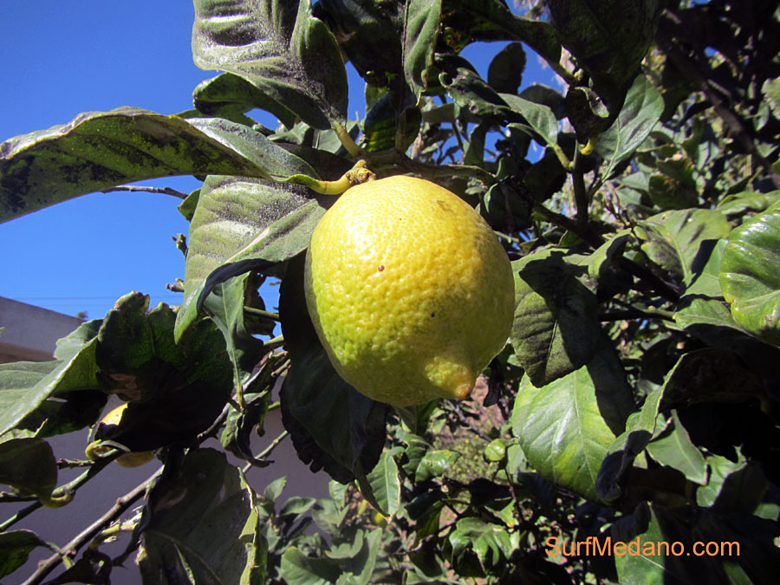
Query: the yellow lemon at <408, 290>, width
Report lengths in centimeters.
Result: 6.6
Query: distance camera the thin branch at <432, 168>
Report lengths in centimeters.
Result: 21.3
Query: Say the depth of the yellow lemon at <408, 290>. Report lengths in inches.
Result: 6.3
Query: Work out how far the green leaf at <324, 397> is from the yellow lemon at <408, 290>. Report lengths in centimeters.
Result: 7.2
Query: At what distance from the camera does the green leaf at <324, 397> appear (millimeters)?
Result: 211
